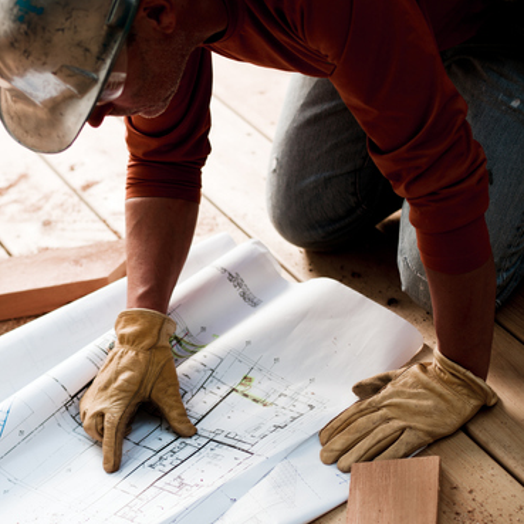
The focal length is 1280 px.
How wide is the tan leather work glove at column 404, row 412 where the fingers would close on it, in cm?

approx. 11 centimetres

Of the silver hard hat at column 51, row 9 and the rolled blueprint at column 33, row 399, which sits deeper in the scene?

the rolled blueprint

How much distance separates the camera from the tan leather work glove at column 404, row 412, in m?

approx. 1.68 metres

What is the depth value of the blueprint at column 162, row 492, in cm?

approx. 165 centimetres

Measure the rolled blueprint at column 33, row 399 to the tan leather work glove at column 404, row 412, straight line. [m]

approx. 0.50 metres

